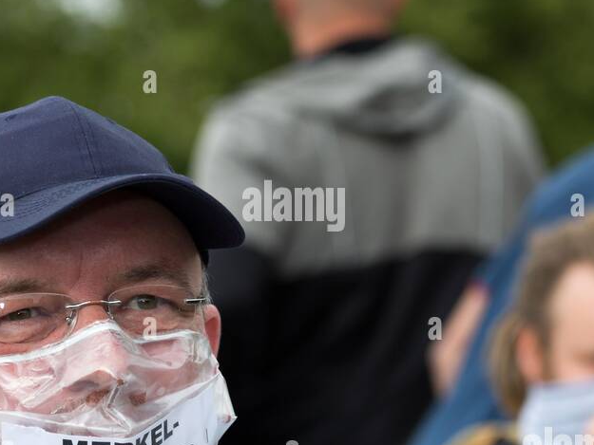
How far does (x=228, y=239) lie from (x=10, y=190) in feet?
0.98

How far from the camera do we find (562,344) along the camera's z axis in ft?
13.0

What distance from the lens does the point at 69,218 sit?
7.39 ft

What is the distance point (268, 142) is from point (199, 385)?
9.36ft

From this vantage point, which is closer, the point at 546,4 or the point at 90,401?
the point at 90,401

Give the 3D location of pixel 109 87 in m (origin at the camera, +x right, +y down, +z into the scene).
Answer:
(-2.49, -1.79, 23.93)

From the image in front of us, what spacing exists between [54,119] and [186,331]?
32cm

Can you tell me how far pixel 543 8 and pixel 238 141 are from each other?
23.5 m

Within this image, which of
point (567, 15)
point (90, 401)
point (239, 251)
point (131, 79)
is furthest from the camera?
point (567, 15)

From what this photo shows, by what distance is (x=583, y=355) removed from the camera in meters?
3.90

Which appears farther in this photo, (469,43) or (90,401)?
(469,43)

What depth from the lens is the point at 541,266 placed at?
4.07 metres

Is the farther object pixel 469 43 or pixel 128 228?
pixel 469 43

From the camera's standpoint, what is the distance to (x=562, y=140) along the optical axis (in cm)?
2867

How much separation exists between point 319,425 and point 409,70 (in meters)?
1.11

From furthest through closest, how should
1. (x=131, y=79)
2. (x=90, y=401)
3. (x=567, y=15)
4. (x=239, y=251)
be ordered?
(x=567, y=15), (x=131, y=79), (x=239, y=251), (x=90, y=401)

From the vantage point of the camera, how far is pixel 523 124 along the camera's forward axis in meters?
5.61

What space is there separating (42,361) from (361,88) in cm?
316

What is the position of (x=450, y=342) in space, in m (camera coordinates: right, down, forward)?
(0.43, 0.34, 5.04)

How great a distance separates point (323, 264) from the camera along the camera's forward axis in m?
5.16

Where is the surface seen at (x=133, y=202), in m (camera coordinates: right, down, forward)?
(-0.21, -0.03, 2.30)

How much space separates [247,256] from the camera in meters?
4.95

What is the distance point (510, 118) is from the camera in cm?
549
